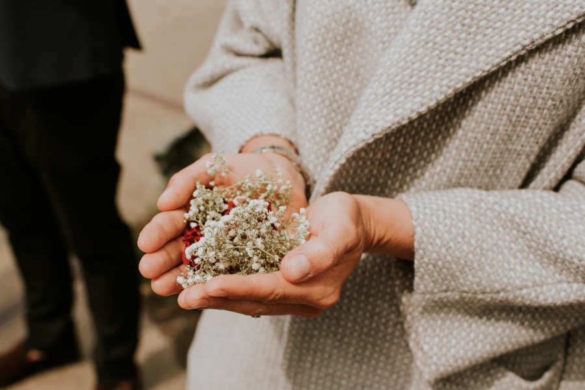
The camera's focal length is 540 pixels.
Q: Does the small bouquet at column 239, row 226 stretch wider than 10 cm?
[A] Yes [B] No
A: B
Q: Give me the range from the camera to the small bouquet at column 239, row 226.
[A] 55.6 cm [B] 33.4 cm
A: B
